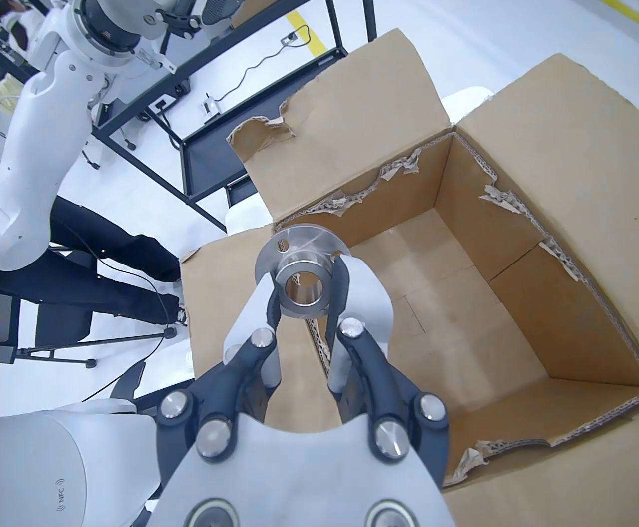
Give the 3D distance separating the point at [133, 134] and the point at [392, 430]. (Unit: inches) About 90 in, straight-line.
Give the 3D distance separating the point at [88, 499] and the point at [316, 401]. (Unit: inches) About 14 in, straight-line.
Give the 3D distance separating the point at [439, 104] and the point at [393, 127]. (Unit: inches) About 2 in, straight-line.
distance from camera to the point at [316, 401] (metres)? 0.22 m from the camera.
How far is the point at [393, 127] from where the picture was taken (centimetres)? Around 27 cm.
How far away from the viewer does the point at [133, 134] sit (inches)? 65 in.
